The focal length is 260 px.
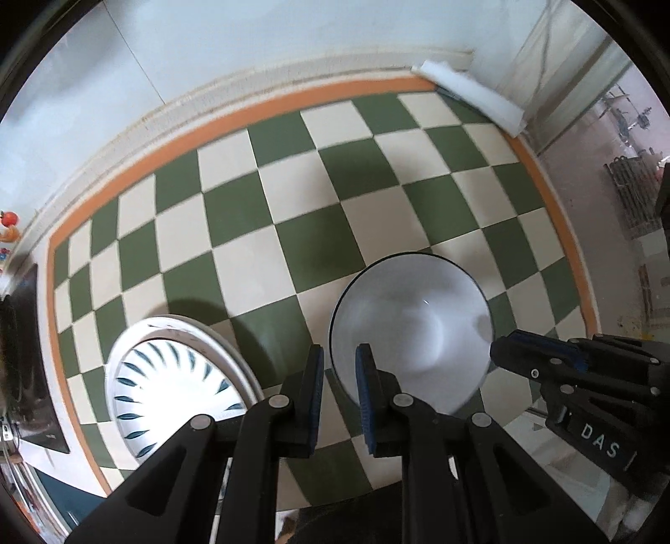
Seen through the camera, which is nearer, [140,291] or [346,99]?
[140,291]

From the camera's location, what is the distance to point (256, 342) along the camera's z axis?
237mm

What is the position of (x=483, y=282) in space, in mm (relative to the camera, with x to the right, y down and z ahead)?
(161, -2, 250)

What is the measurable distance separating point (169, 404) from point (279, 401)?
0.721 ft

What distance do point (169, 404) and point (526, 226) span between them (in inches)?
18.53

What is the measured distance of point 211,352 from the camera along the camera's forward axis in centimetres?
19.7

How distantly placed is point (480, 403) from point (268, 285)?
259mm

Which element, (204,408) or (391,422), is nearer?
(391,422)

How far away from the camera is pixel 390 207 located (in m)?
0.26

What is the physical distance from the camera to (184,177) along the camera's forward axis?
265 millimetres

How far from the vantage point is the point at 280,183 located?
263 millimetres

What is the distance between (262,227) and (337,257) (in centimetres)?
8.4

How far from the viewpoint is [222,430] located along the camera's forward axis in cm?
6.6

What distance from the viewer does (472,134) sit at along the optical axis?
284 millimetres

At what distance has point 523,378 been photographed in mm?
233

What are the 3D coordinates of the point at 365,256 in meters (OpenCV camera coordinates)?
(0.028, -0.027, 0.251)

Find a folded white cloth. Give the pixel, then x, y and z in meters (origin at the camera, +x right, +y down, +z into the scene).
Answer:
(469,94), at (0.206, -0.294, 0.277)

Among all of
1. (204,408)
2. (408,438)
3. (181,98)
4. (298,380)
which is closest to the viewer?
(408,438)
